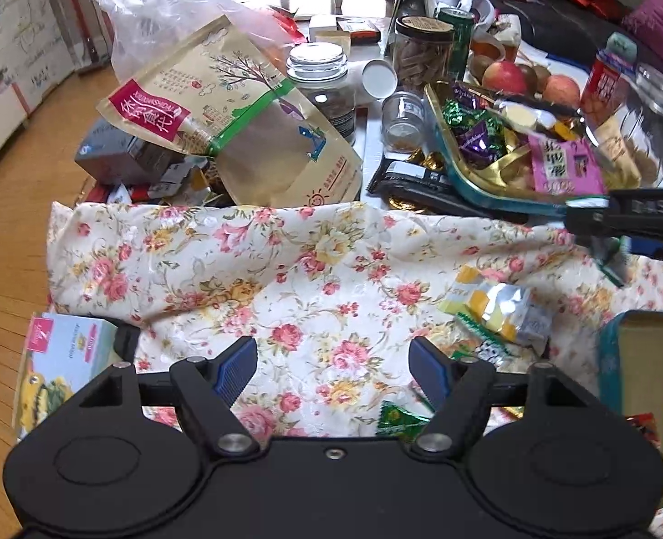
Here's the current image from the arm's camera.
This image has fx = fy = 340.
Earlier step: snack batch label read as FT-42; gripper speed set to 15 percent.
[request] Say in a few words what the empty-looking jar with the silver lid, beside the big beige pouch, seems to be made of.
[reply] Clear glass or plastic
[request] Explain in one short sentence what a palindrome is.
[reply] A palindrome is a word or phrase that reads the same forwards and backwards.
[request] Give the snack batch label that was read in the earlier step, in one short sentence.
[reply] The snack batch label was read as FT-42.
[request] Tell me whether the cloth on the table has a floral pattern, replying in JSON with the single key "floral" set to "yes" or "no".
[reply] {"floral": "yes"}
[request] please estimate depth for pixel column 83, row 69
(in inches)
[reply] 55.7 inches.
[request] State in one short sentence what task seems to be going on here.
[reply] The gripper seems to be picking up wrapped snacks from a table, perhaps to sort them into a tin.
